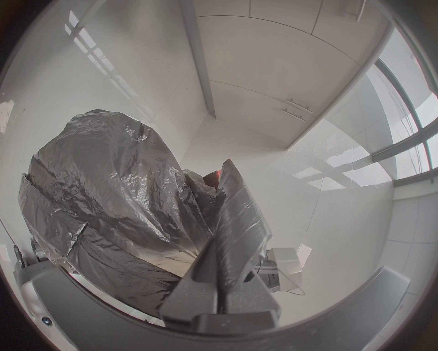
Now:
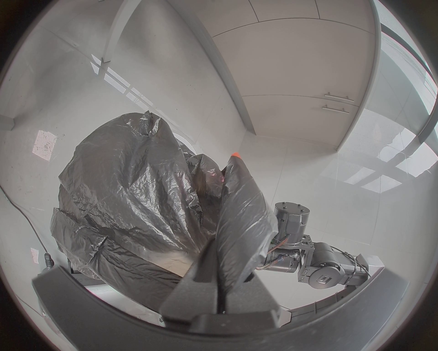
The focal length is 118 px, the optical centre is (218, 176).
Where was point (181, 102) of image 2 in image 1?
[145, 76]
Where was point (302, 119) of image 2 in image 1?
[261, 115]
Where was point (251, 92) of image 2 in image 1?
[220, 78]
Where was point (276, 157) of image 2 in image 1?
[231, 144]
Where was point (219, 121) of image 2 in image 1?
[181, 100]
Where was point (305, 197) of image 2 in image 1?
[251, 184]
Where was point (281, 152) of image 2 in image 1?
[236, 141]
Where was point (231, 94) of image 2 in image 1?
[200, 75]
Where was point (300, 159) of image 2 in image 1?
[252, 150]
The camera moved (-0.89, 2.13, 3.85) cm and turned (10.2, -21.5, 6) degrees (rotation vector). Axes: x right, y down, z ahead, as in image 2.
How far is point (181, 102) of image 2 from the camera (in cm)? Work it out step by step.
Same point in image 1: (145, 76)
Lens distortion: too large to triangulate
Estimated depth ≈ 47.1 cm
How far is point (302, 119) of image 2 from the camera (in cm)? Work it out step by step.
Same point in image 1: (261, 115)
Lens distortion: too large to triangulate
Estimated depth ≈ 58.5 cm
